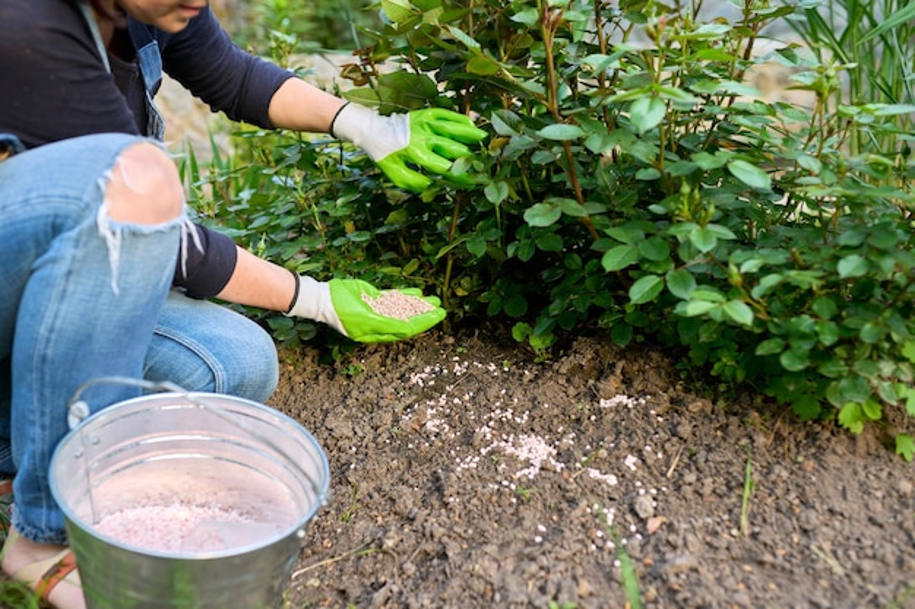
distance camera the bucket rim @ (189, 400)
a: 2.86 metres
b: 1.55 metres
b
How long is the fertilizer pellet pile @ (398, 304) physically?
a: 0.05 metres
b: 0.03 metres
c: 0.09 metres
c
At what distance from the camera does the green gardening glove @ (366, 310) appear?
a: 7.26 metres
b: 1.84 metres
c: 0.92 metres
d: 3.65 metres
b
So how long's the bucket rim @ (189, 400)?
a: 0.17 metres
b: 0.49 metres
c: 0.28 metres
c
